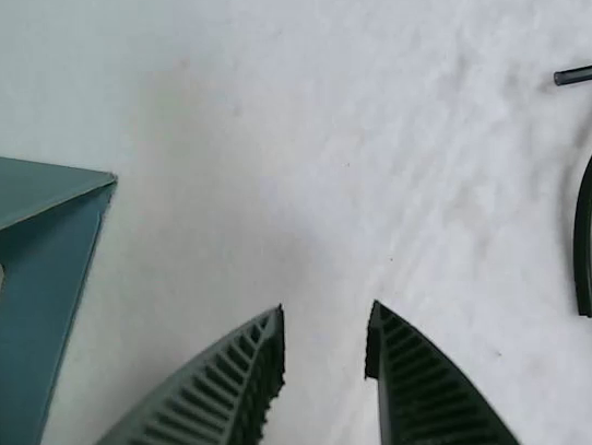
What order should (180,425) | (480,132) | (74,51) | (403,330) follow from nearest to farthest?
(180,425) → (403,330) → (480,132) → (74,51)

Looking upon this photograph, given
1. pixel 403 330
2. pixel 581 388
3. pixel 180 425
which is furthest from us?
pixel 581 388

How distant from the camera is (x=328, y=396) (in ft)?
0.586

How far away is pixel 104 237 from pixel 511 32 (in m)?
0.188

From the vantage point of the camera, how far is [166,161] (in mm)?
218

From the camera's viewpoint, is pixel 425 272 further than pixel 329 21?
No

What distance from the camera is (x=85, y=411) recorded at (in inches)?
7.87

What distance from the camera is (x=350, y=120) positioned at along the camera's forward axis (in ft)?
0.659

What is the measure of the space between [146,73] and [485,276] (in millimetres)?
171

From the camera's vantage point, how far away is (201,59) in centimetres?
22.5

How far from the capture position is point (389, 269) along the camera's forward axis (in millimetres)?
184

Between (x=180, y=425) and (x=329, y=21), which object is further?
(x=329, y=21)

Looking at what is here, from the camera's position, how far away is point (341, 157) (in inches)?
7.80

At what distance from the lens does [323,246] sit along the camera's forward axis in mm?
192

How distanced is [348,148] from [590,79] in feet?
0.301

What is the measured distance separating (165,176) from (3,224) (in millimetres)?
67

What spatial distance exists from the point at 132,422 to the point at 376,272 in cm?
11.4

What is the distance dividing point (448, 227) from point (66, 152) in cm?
17.3

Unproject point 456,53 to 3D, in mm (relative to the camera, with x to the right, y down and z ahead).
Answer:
(64, -68, 197)

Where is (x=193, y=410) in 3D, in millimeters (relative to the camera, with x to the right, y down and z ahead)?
(-19, 34, 91)

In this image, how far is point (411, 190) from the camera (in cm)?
18.8

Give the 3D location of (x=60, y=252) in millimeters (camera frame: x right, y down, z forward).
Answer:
(-103, 13, 220)

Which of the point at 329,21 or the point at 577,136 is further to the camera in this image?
the point at 329,21
